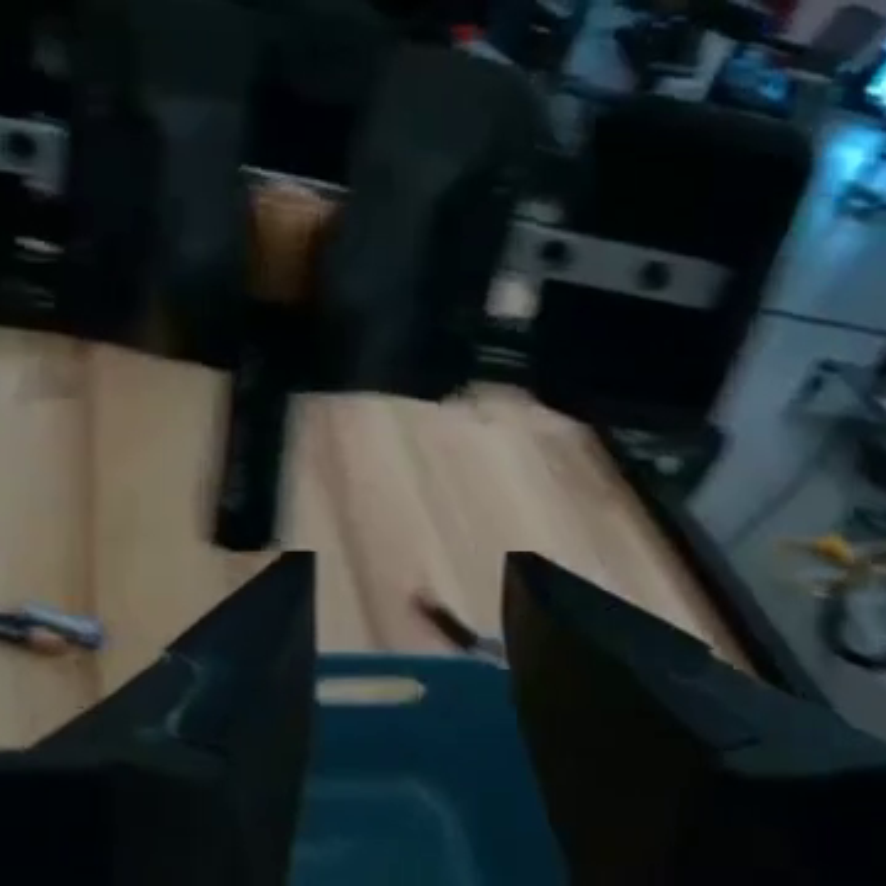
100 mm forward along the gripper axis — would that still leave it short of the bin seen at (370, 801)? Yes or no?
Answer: Yes.
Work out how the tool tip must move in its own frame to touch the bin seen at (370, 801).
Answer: Right 8 mm, down 209 mm and forward 174 mm.
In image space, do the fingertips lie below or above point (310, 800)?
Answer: Above.
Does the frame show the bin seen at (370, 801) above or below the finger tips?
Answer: Below.
